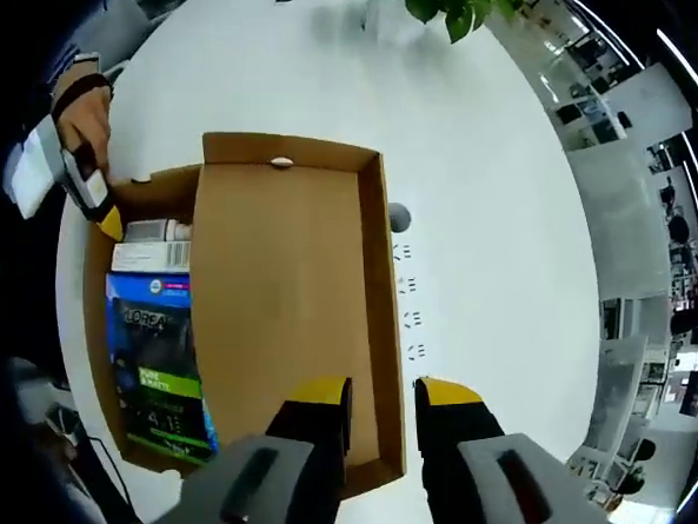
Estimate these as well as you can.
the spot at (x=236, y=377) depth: 0.167 m
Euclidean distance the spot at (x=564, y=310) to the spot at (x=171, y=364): 0.628 m
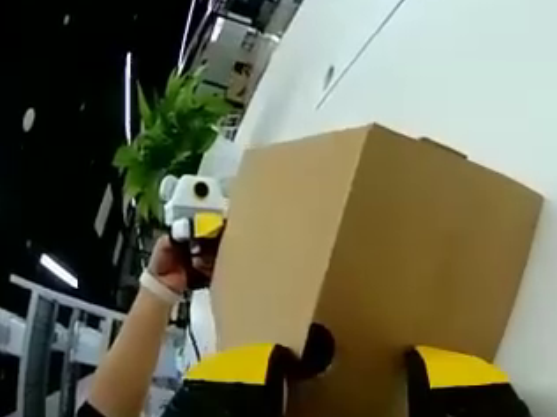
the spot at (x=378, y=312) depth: 0.106 m
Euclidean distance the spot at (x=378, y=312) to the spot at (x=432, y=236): 0.029 m
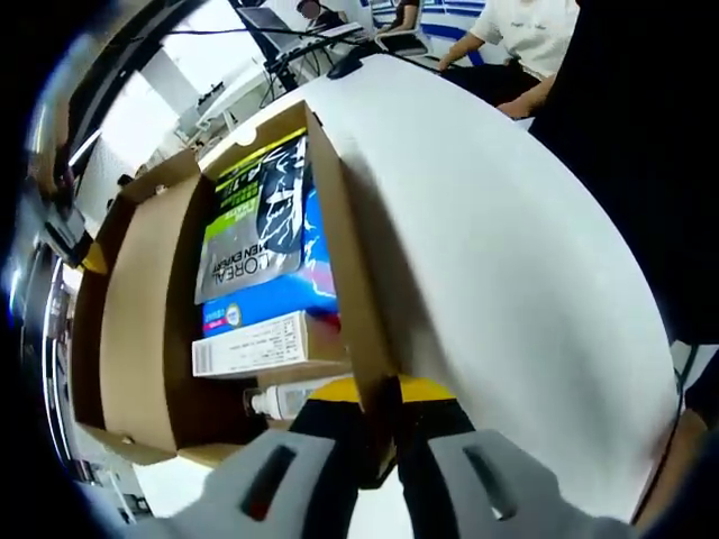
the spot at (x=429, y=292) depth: 0.174 m
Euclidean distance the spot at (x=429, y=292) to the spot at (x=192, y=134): 4.579 m
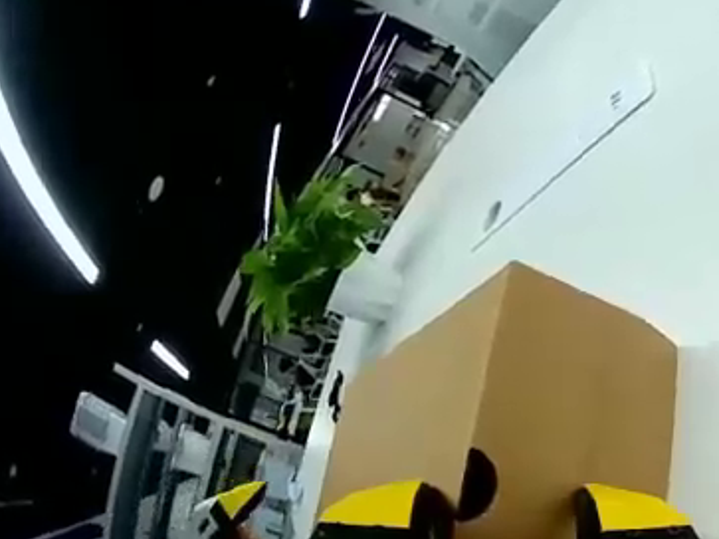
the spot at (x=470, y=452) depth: 0.098 m
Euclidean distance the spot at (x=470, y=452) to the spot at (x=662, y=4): 0.410 m
